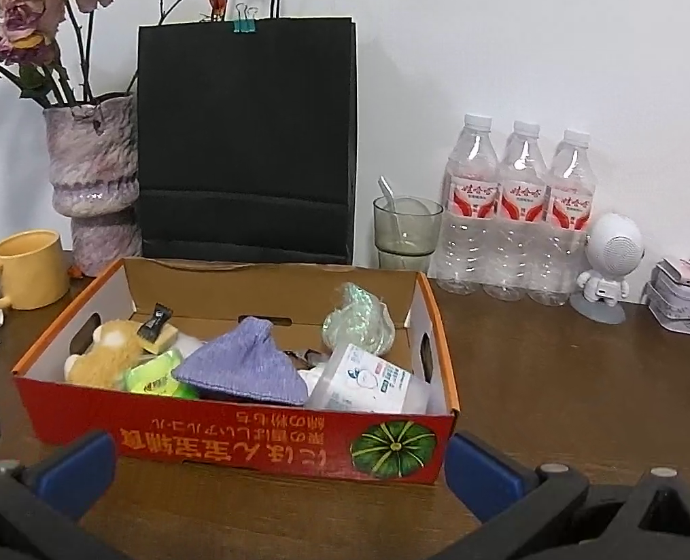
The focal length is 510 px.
> Distance of the red cardboard box at [213, 438] from the lens?
A) 0.627 m
B) 1.182 m
C) 2.230 m
D) 0.332 m
D
> What's nearer the camera in this picture, the black paper bag at [247, 139] or the white packet at [373, 380]?
A) the white packet
B) the black paper bag
A
> Depth reading at the tin at [689, 299]?
A) 0.372 m
B) 1.345 m
C) 0.876 m
D) 0.571 m
D
> depth check: the yellow mug at [26, 268] beyond the small black clip at [153, 329]?
A) No
B) Yes
B
> Depth estimate for the tan plush toy at [105, 353], please.
A) 0.624 m
B) 0.387 m
B
> need distance the green packet at [152, 378] to the black paper bag at [247, 139]
A) 0.293 m
B) 0.768 m
C) 1.244 m
D) 0.474 m
A
> How far into the scene is the point at [342, 168], counting from the camera?
A) 0.974 m
B) 0.528 m
B
> Which has the larger depth value, the point at [443, 168] or the point at [642, 429]?
A) the point at [443, 168]
B) the point at [642, 429]
A
